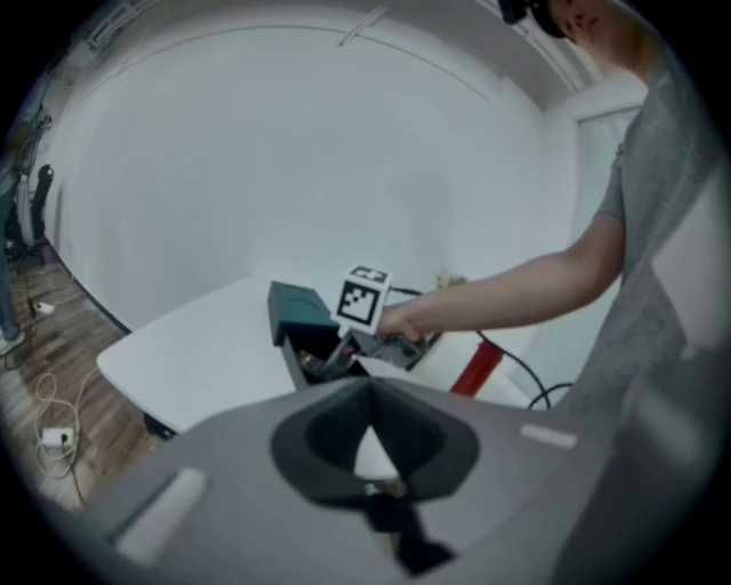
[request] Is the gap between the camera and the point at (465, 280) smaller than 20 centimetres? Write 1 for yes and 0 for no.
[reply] 0
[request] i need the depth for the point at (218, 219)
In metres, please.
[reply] 0.58 metres.
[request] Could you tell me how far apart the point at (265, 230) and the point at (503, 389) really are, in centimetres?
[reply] 113 centimetres.
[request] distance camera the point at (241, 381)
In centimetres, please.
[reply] 23 centimetres.
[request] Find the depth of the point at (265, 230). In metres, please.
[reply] 0.61 metres.
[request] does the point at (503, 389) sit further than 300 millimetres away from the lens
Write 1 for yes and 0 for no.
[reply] 1
